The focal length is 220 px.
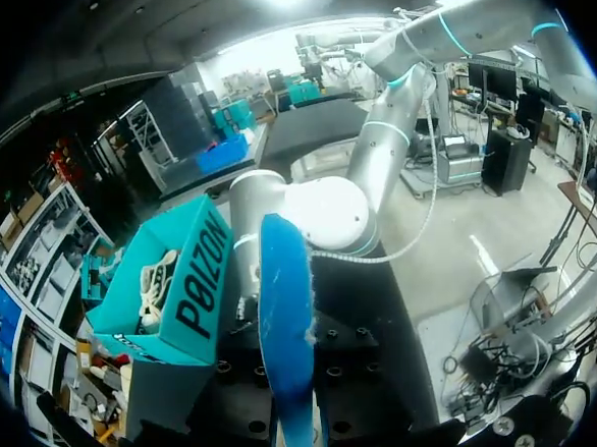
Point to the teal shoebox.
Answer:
(182,289)

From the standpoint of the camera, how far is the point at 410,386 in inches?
9.66

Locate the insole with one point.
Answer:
[286, 339]

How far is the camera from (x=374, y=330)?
35.6 centimetres

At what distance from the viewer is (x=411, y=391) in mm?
237

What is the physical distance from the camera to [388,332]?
1.133 ft

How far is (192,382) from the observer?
30.6 centimetres

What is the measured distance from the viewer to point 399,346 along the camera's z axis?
0.316 m
